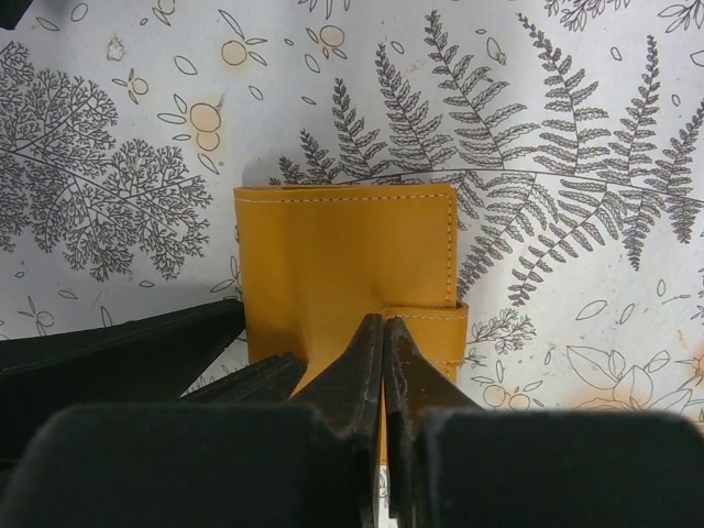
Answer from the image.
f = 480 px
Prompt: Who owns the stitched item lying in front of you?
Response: I can't tell from the photo

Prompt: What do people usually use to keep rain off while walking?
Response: An umbrella

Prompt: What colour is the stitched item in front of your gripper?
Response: Mustard yellow-orange

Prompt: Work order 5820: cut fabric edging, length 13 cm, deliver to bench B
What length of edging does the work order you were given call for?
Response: 13 cm

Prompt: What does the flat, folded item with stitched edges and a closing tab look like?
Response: A wallet

Prompt: Which one is closer up, the snap strap near 433,330 or the point at 359,353?
Response: point at 359,353

